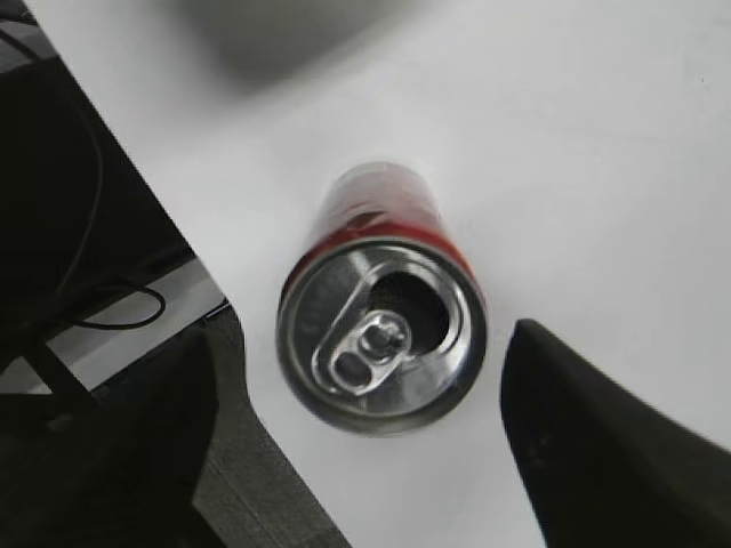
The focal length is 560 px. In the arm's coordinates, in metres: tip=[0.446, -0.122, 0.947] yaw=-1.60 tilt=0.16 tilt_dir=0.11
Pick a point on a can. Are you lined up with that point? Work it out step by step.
Can: pixel (382, 319)
Going straight down, the gripper lands at: (362, 331)
Gap right in the image ~ 0.005 m
Gap up in the image ~ 0.004 m
Image right, in the arm's axes = (cos(yaw), sin(yaw)) = (cos(-1.60), sin(-1.60)) = (-0.029, -1.000)
Image up, in the arm's axes = (-sin(yaw), cos(yaw)) = (1.000, -0.029)
Move = gap right * image right + gap up * image up = 0.005 * (-0.029, -1.000) + 0.004 * (1.000, -0.029) = (0.004, -0.005) m
New position = tip + move = (0.446, -0.122) + (0.004, -0.005) = (0.450, -0.127) m
Distance to move = sqrt(0.004**2 + (-0.005)**2) = 0.006 m
Lined up (within 0.02 m)? 0.006 < 0.02, so yes
